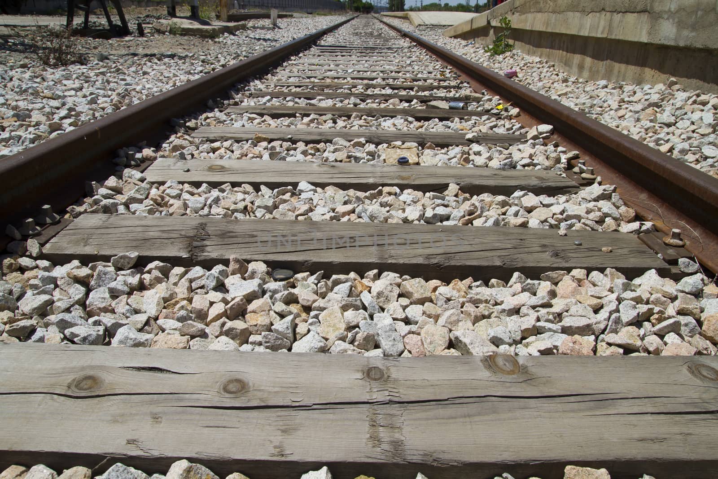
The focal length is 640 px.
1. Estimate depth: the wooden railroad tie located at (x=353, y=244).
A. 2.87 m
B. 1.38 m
B. 1.38 m
